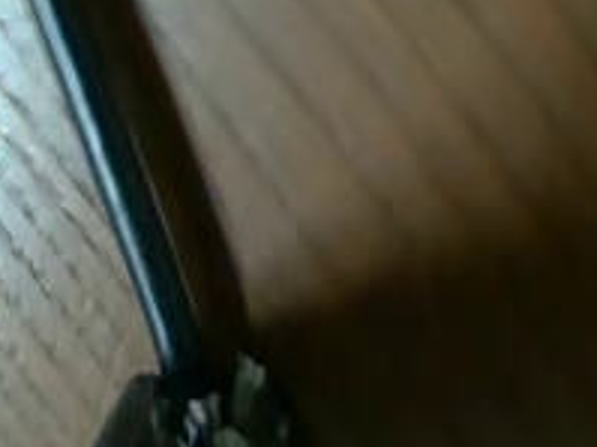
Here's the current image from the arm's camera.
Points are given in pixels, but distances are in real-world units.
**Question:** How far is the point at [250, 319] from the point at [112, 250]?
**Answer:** 1.5 centimeters

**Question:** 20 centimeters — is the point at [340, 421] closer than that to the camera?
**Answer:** yes

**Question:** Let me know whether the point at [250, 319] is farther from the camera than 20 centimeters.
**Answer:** no

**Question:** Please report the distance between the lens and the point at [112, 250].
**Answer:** 9.4 centimeters

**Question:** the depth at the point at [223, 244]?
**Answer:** 9.3 centimeters

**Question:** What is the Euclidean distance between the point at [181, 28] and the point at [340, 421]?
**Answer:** 4.2 centimeters

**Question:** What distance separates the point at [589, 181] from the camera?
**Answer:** 8.7 centimeters

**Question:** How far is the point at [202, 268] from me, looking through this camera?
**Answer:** 9.4 centimeters

